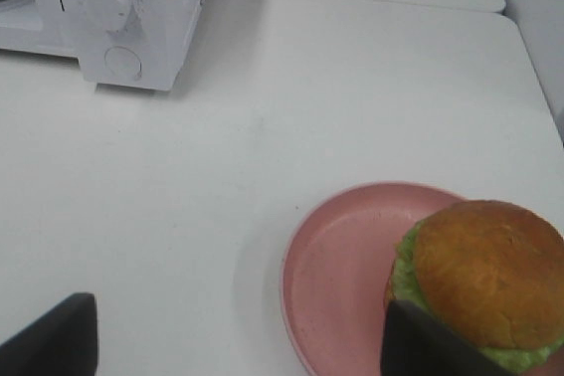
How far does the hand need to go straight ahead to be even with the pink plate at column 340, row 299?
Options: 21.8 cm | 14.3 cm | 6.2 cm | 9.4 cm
21.8 cm
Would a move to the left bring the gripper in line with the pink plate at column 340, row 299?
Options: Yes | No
No
